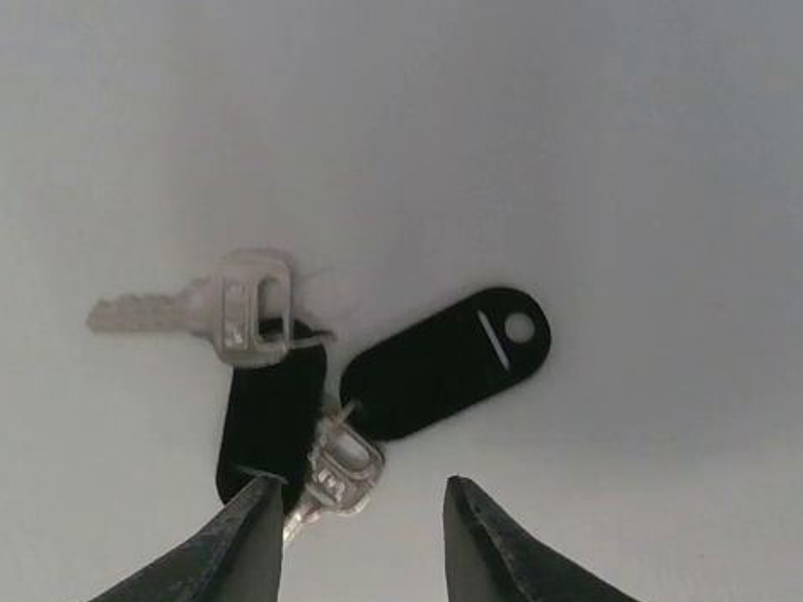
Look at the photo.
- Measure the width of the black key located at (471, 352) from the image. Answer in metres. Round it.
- The black key located at (471, 352): about 0.02m.
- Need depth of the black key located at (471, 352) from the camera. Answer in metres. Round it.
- Looks like 0.16m.
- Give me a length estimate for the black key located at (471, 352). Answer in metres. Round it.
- I'd guess 0.05m.
